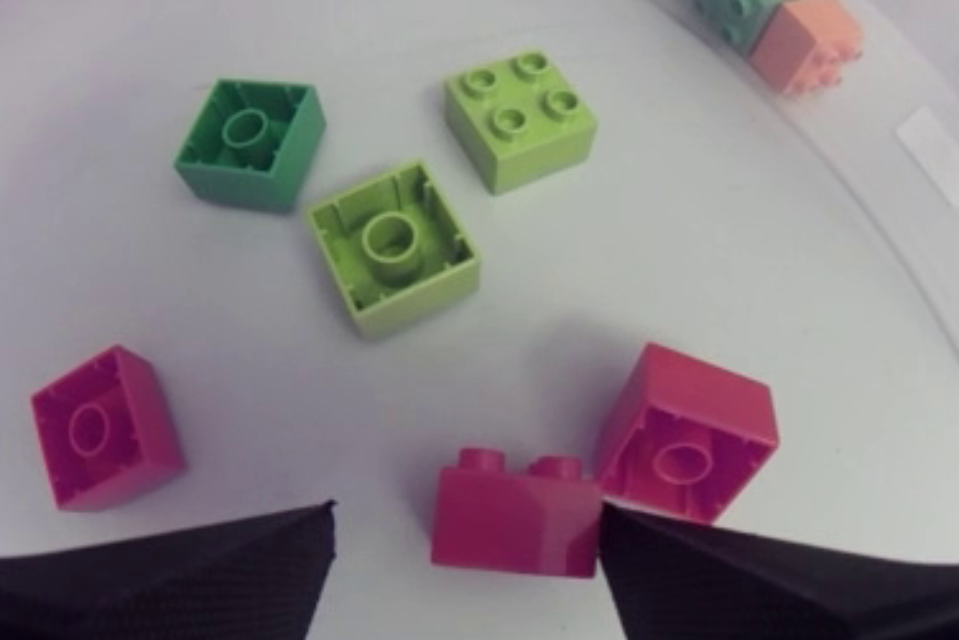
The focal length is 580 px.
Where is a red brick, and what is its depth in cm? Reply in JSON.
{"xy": [516, 513], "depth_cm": 10.6}
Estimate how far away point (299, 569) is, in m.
0.095
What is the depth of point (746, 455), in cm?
11.4
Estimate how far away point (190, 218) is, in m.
0.155
